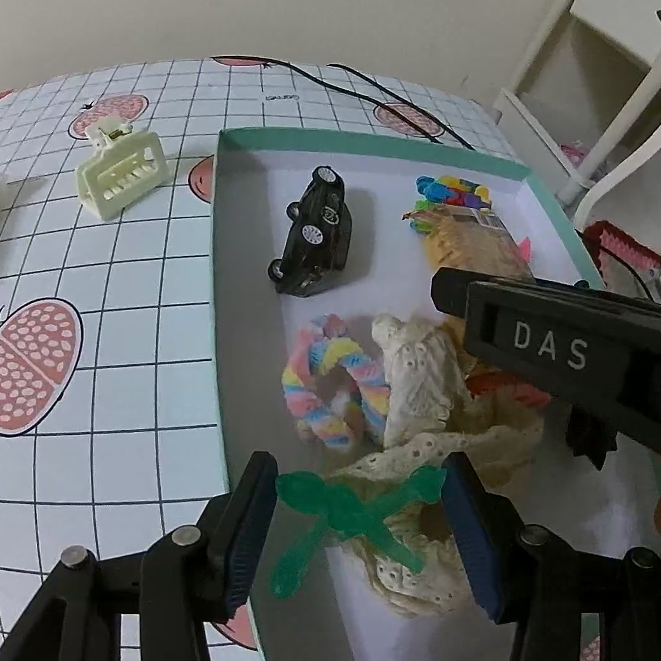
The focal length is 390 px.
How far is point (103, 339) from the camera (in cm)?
14.9
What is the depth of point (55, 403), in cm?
13.1
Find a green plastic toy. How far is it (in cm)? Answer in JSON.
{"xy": [338, 511], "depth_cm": 11.5}
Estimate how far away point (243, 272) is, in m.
0.179
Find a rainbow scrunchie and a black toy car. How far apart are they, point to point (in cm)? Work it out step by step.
Rainbow scrunchie: at (324, 345), depth ≈ 13.6 cm
Black toy car: at (313, 258), depth ≈ 15.8 cm
Offset across the image ≈ 3.8 cm
Depth offset = 15.8 − 13.6 = 2.2 cm
Distance = √(offset across the image² + depth offset²) = √(3.8² + 2.2²) = 4.4 cm
